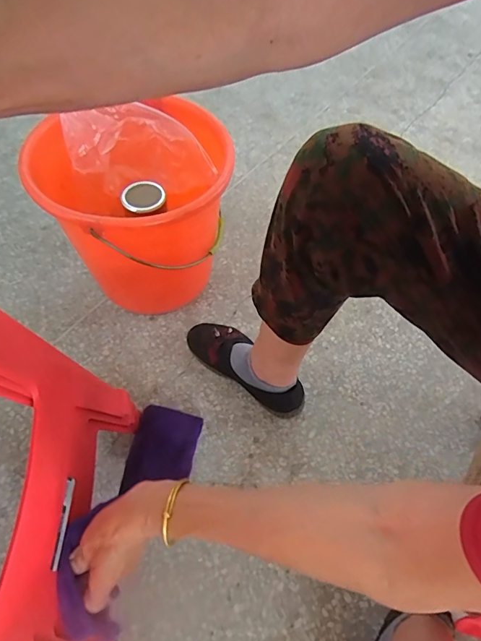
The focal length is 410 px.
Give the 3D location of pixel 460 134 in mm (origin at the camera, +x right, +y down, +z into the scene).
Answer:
(585, -493, 1133)

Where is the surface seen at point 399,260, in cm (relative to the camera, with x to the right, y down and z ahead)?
(14.0, -5.2, 36.8)

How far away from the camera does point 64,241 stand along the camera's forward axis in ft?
2.914

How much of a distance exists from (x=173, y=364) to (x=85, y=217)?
30.7 cm

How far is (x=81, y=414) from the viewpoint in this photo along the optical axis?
457 millimetres

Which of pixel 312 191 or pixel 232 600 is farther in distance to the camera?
pixel 232 600

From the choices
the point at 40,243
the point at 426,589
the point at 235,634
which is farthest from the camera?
the point at 40,243

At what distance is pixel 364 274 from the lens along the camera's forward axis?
402mm

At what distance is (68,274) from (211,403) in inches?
15.95

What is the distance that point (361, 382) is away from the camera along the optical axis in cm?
74.1

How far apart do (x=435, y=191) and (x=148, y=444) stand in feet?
1.736

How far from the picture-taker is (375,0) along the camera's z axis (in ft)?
0.588

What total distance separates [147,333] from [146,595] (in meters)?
0.425

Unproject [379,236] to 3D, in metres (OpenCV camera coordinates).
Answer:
(0.122, -0.072, 0.367)

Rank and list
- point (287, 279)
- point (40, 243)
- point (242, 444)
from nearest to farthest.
point (287, 279) → point (242, 444) → point (40, 243)

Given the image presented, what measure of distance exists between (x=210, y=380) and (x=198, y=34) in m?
0.597

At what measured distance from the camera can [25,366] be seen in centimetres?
35.4

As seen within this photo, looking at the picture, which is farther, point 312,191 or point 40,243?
point 40,243

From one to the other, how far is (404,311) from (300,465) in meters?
0.350

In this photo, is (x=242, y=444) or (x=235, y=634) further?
(x=242, y=444)

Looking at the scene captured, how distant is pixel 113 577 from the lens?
35.6cm

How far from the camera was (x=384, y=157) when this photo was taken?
1.152 feet

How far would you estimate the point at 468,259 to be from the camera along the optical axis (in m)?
0.368
